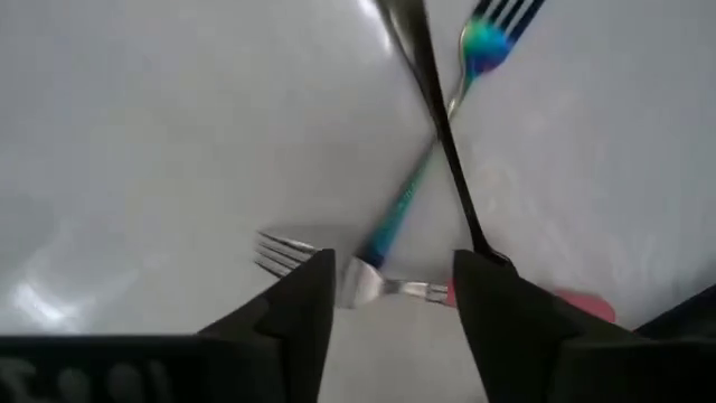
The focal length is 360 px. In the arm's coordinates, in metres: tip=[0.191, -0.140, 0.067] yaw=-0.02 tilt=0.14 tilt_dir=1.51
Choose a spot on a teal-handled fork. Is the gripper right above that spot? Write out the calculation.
Teal-handled fork: at (496, 26)
Going straight down, the gripper lands at: (382, 208)
Gap right in the image ≈ 0.048 m
Gap up in the image ≈ 0.084 m
Image right, in the arm's axes = (cos(yaw), sin(yaw)) = (cos(-0.02), sin(-0.02)) = (1.000, -0.020)
Image up, in the arm's axes = (-sin(yaw), cos(yaw)) = (0.020, 1.000)
Move = gap right × image right + gap up × image up = 0.048 × (1.000, -0.020) + 0.084 × (0.020, 1.000) = (0.050, 0.083) m
New position = tip + move = (0.191, -0.140) + (0.050, 0.083) = (0.241, -0.057) m
Distance to move = √(0.050² + 0.083²) = 0.097 m
Lined up (within 0.02 m)? 0.097 ≥ 0.02, so no
